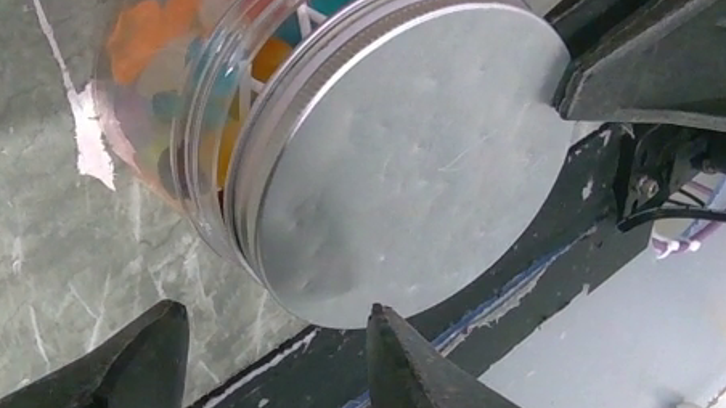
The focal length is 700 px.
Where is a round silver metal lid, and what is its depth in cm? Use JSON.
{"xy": [407, 137], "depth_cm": 13.8}
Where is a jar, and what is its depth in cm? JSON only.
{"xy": [326, 85], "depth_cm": 12.2}
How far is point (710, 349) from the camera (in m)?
0.721
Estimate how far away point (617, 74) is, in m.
0.146
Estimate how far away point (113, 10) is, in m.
0.181
